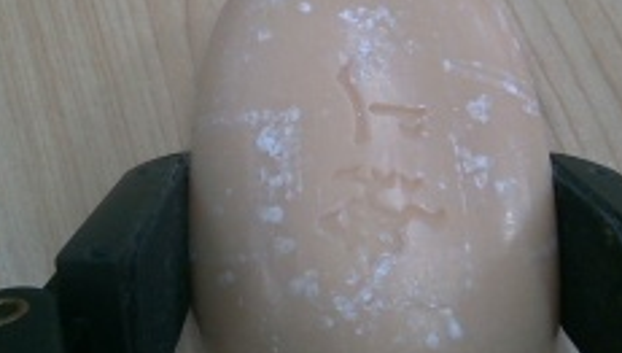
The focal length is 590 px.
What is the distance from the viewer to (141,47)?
0.398ft

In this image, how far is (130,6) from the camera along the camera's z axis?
12.4cm

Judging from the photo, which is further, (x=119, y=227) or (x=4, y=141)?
(x=4, y=141)

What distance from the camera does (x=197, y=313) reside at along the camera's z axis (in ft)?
0.275

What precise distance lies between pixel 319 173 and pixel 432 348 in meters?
0.025

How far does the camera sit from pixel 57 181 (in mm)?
113

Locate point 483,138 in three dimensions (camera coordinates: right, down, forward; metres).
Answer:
(0.023, -0.005, 0.078)

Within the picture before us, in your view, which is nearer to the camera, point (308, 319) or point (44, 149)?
point (308, 319)

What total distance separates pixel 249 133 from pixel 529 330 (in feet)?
0.147

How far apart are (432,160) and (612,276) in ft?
0.088

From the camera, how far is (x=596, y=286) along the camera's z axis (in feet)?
0.253

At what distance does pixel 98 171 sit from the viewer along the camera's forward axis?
0.113 meters

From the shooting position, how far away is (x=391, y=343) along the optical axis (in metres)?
0.070

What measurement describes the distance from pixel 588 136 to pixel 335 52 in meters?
0.062

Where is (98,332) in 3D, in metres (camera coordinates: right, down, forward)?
(-0.024, 0.018, 0.066)

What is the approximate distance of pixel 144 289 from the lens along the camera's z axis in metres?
0.069

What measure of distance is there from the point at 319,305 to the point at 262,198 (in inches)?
0.61

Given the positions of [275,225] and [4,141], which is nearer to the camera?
[275,225]

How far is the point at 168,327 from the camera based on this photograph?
0.254 feet

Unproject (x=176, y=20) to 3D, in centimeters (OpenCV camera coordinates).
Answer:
(-2.8, -3.3, 12.3)
